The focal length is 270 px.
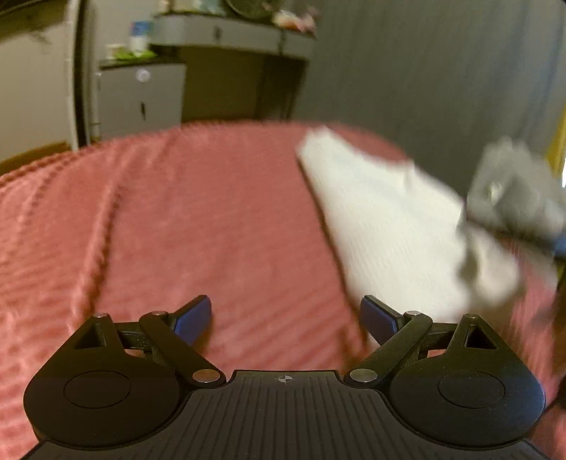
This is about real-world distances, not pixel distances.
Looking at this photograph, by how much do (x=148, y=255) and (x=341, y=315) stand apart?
0.150 metres

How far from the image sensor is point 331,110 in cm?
132.7

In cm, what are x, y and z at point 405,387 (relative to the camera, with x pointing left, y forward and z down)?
(-3.0, 5.3, 3.9)

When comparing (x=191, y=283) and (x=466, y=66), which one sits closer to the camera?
(x=191, y=283)

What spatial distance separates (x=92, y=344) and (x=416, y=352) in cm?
11.2

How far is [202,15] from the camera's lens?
2.739ft

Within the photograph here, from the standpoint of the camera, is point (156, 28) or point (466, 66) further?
point (156, 28)

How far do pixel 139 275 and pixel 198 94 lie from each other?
61.08 inches

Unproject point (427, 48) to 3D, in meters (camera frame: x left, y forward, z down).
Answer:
(-0.627, 0.837, -0.799)

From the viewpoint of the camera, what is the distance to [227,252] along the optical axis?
207 millimetres

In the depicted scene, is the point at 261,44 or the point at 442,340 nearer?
the point at 442,340

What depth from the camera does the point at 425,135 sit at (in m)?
1.005

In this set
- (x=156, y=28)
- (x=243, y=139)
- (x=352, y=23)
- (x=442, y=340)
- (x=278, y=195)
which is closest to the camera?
(x=442, y=340)

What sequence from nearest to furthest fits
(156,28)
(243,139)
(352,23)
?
(243,139)
(156,28)
(352,23)

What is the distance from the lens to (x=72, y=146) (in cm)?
94.8

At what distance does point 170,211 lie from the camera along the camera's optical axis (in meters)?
0.226

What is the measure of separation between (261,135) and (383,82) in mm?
993

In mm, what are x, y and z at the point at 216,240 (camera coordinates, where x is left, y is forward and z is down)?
(55, 214, 8)

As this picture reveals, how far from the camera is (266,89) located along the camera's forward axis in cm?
165.7

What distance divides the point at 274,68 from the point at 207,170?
160.0 centimetres

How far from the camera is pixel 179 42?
87.9 centimetres

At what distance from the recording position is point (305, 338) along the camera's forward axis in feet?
0.538

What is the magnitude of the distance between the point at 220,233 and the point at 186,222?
0.032 meters
